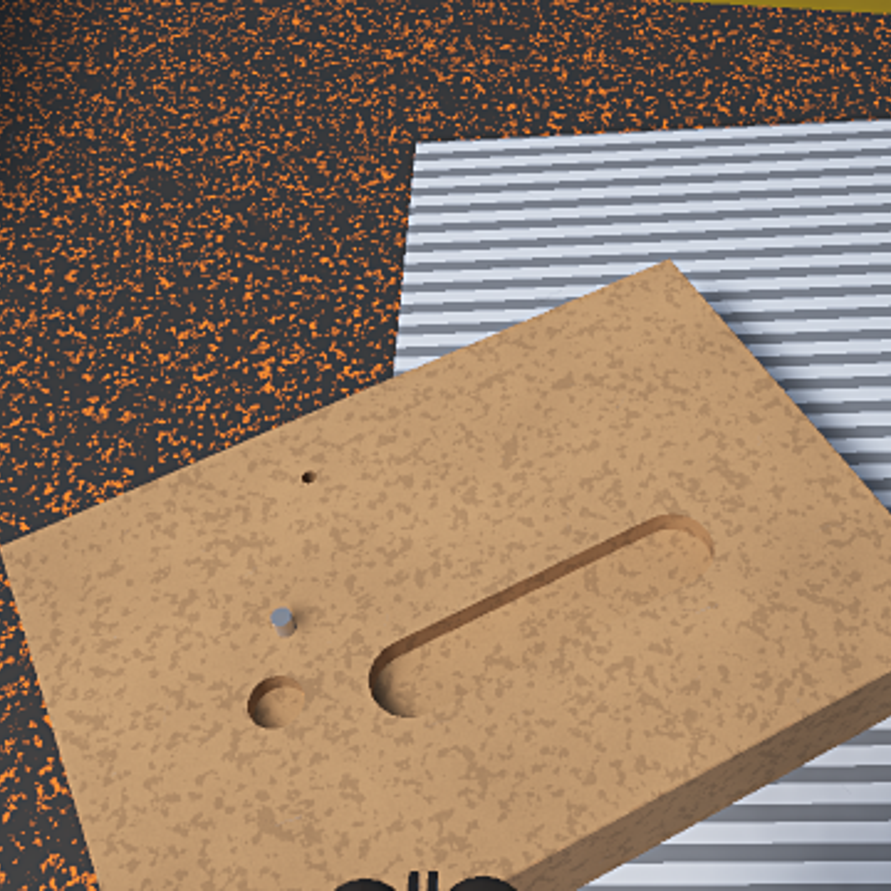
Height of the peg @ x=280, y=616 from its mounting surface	0.6 cm
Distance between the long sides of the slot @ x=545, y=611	2.2 cm
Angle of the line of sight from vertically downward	38 degrees
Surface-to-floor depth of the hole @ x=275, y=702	0.6 cm
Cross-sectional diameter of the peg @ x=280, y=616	0.5 cm
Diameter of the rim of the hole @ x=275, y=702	1.4 cm
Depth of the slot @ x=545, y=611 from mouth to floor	0.8 cm
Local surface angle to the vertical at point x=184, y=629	90 degrees
